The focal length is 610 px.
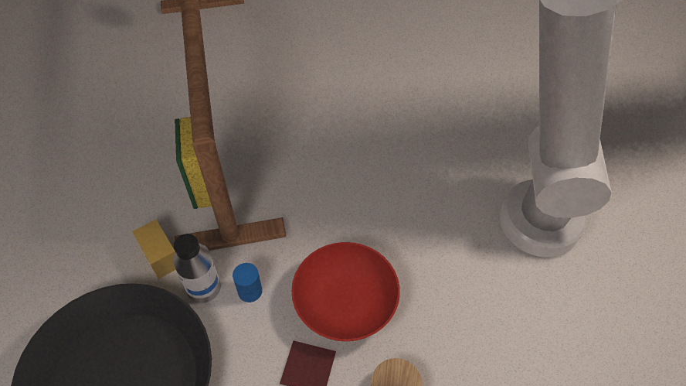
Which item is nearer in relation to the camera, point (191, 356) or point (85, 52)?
point (191, 356)

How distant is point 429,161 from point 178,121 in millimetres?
409

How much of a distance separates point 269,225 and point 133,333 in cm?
23.8

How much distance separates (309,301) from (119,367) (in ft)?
0.849

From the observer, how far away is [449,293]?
0.855 meters

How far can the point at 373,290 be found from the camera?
851 millimetres

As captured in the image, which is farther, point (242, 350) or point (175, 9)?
point (175, 9)

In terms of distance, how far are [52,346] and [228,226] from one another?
0.270 m

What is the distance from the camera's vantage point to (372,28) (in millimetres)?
1170

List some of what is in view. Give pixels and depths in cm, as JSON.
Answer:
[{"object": "cylinder", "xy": [247, 282], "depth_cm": 80.7}, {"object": "block", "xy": [156, 247], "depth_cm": 84.5}, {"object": "bottle", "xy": [195, 269], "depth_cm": 77.5}, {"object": "bowl", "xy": [345, 292], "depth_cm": 85.2}]

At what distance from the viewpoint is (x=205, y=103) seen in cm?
74.7

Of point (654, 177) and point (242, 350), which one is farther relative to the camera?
point (654, 177)

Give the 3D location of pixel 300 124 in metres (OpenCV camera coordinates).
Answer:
(-0.072, -0.115, 1.031)

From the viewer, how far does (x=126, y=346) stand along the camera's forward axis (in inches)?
31.72

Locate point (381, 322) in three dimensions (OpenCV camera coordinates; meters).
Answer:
(0.050, 0.170, 0.806)

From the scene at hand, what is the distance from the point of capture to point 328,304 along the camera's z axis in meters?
0.841

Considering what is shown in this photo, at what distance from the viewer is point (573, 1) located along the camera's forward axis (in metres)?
0.537

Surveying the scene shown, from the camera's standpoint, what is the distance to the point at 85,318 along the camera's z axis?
0.812 meters
